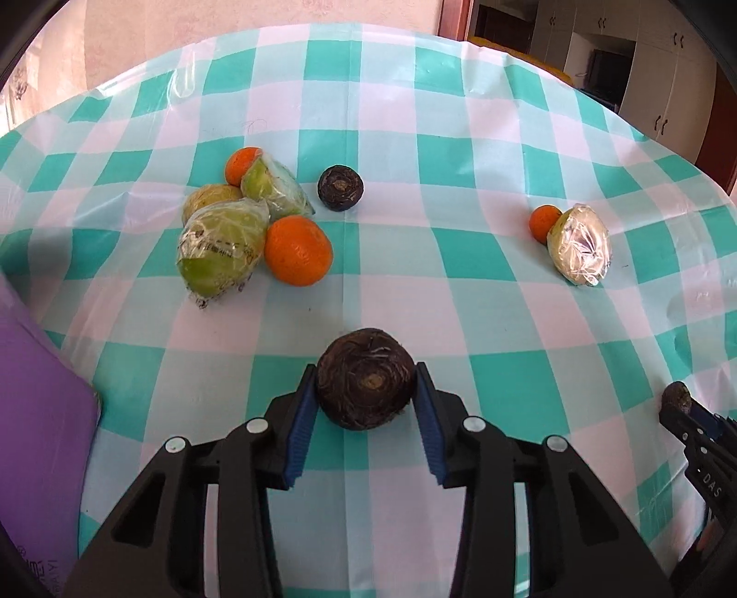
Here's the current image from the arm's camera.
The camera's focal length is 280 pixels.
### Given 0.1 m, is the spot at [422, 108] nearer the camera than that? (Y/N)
N

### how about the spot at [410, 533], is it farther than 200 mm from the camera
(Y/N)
N

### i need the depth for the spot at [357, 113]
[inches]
9.0 in

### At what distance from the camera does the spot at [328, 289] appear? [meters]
0.168 m

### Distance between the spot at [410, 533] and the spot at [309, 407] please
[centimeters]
7.1 cm

